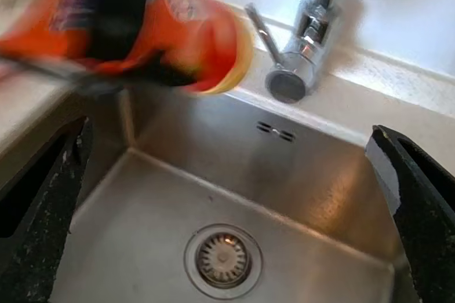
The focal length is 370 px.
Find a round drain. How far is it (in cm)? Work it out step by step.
Pixel: (221, 252)
Edge pixels: (184, 261), (261, 261)
Size in pixels = 261 - 184 = 77 px
Actual size: about 11.8 cm
Depth = focal length * actual size / size in pixels = 370 * 11.8 / 77 = 56.7 cm
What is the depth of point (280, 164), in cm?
53.1
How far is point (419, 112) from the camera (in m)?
0.47
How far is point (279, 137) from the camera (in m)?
0.50
